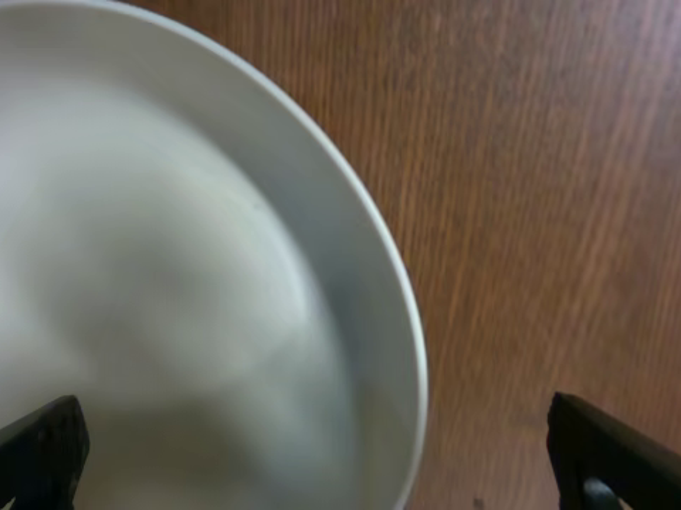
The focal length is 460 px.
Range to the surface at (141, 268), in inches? 6.8in
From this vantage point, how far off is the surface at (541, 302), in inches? 6.1in
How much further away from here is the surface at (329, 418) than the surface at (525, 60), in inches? 1.6in
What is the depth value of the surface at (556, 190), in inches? 5.7in
